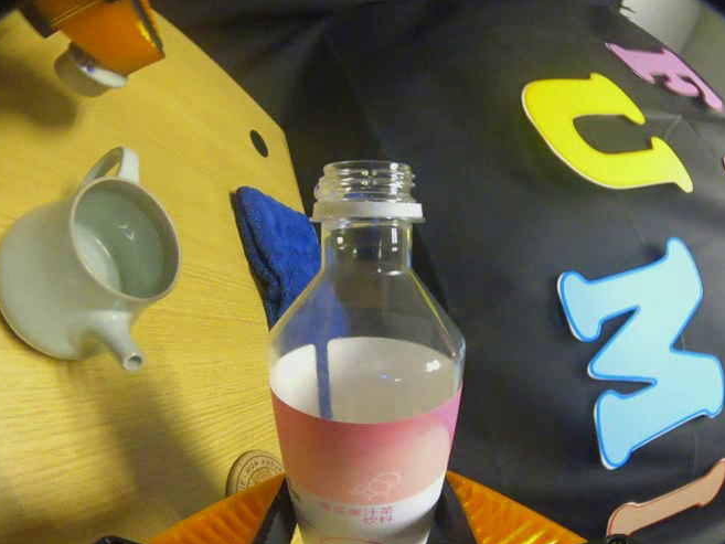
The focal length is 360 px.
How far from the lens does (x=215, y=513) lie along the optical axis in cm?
8.6

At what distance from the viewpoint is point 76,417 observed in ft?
0.379

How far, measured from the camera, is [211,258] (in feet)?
1.011

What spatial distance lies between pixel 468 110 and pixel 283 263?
1.572 ft

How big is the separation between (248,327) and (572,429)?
1.605ft

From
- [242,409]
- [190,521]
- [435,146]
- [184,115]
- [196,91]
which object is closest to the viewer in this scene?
[190,521]

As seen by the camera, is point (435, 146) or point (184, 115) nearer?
point (184, 115)

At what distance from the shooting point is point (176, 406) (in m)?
0.186

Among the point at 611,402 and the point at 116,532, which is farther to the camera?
the point at 611,402

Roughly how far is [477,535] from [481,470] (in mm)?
470

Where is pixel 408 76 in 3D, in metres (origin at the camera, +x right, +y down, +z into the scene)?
(0.091, -0.459, 0.605)

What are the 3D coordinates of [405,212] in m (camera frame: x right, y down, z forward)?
(0.012, -0.019, 0.097)

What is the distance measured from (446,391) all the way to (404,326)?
0.025m

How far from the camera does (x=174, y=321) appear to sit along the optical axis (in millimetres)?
227

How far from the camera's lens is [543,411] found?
0.435 metres

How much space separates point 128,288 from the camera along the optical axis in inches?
5.47

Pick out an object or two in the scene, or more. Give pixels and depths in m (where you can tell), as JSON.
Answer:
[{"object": "open teapot", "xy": [77, 273], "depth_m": 0.088}, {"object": "lid", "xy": [85, 71]}, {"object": "water bottle", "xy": [366, 382]}]

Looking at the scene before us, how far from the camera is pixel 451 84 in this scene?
0.580m
